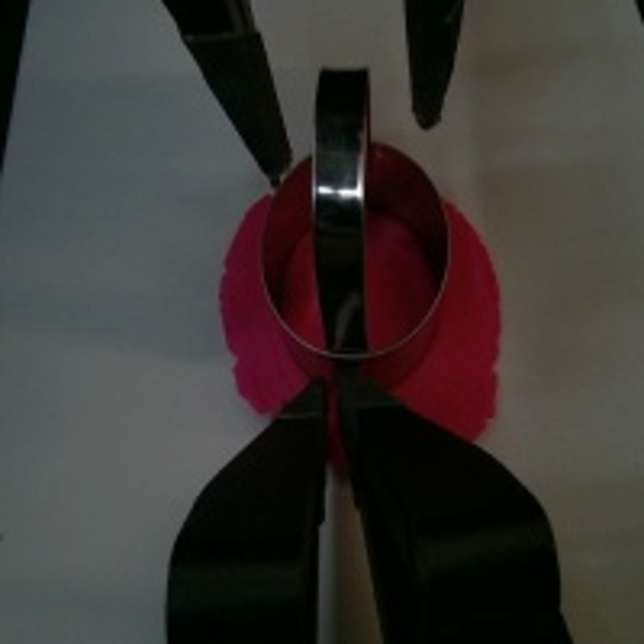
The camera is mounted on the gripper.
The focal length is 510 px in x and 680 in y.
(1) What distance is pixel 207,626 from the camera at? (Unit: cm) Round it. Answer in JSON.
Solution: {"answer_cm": 7}
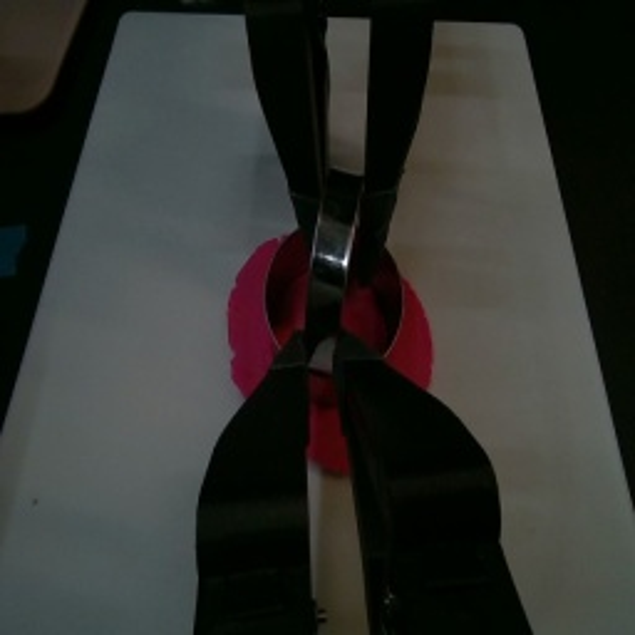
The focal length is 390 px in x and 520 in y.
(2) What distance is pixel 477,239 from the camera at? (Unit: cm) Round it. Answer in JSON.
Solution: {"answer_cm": 17}
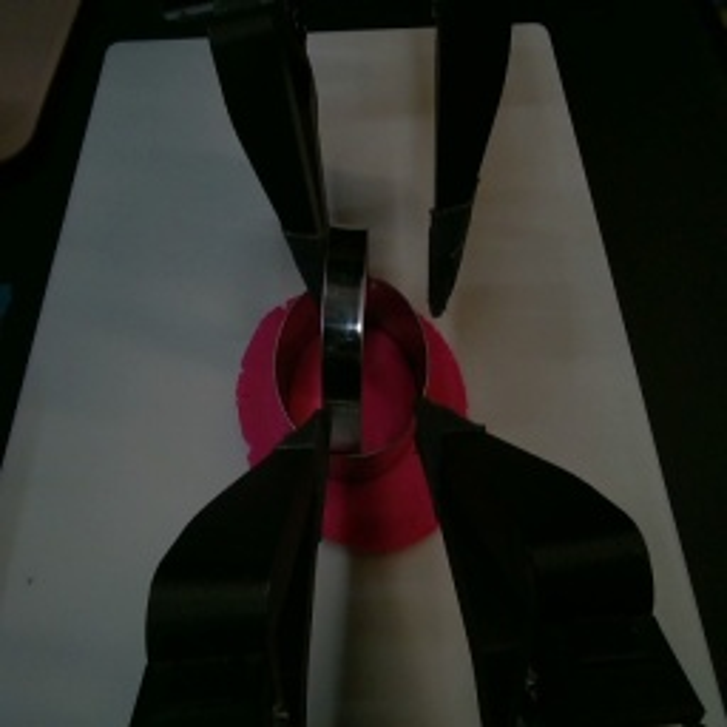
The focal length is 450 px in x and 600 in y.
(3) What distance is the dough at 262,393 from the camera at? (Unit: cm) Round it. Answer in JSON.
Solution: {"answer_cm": 17}
